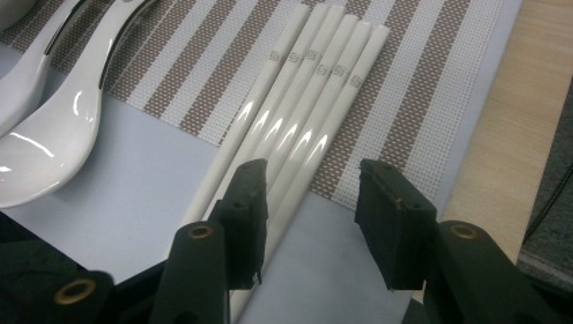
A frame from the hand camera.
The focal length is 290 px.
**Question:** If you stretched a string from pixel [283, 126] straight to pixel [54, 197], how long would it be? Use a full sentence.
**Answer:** From pixel [283, 126] to pixel [54, 197] it is 4.4 inches.

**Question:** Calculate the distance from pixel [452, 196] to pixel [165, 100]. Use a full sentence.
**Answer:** In the real scene, pixel [452, 196] and pixel [165, 100] are separated by 5.7 inches, point to point.

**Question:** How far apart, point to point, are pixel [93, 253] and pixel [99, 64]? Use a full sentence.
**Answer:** Going straight from pixel [93, 253] to pixel [99, 64] covers 3.5 inches.

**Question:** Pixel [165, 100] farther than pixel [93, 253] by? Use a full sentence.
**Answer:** In this image, pixel [165, 100] is behind pixel [93, 253] by roughly 0.8 inches.

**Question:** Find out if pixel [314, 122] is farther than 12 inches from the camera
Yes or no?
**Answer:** no

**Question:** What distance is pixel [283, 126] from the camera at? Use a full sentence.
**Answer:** The camera depth at pixel [283, 126] is 5.1 inches.

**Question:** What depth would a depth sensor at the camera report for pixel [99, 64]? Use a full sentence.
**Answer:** Pixel [99, 64] sits 5.6 inches from the camera.

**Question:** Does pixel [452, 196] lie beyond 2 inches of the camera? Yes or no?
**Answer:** yes

